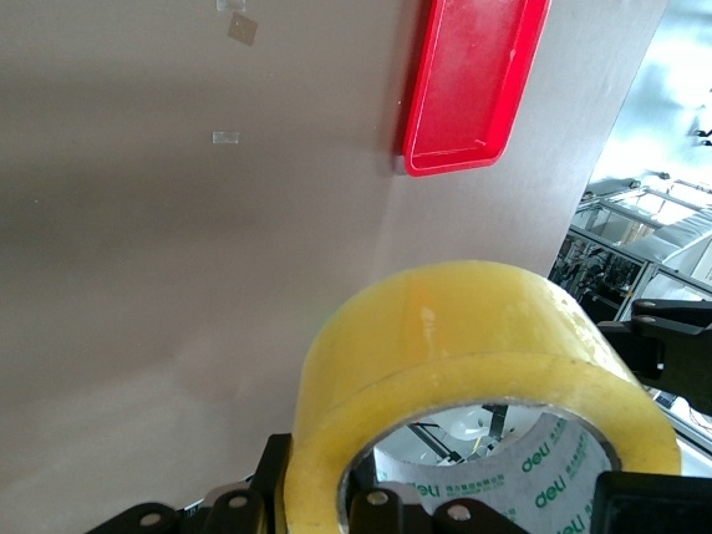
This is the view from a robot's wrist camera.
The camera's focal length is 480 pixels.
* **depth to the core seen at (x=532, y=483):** 6.7 inches.
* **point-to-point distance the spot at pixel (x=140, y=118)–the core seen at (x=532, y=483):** 18.5 inches.
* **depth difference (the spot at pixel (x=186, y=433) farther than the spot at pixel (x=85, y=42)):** 12.2 inches.
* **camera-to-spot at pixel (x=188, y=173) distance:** 21.1 inches.
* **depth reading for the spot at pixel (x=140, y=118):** 18.8 inches.
